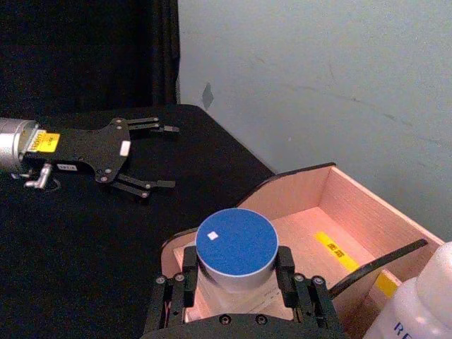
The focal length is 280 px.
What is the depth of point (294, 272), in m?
0.145
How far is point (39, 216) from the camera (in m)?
0.384
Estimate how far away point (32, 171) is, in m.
0.285
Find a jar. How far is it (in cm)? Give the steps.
Pixel: (234, 244)
Endpoints: (214, 213), (265, 282)
Apparent size = √((265 - 214)² + (282 - 213)²) = 86 px
Physical size ≈ 4.7 cm
Distance from the camera = focal length · physical size / apparent size = 280 · 4.7 / 86 = 15.3 cm
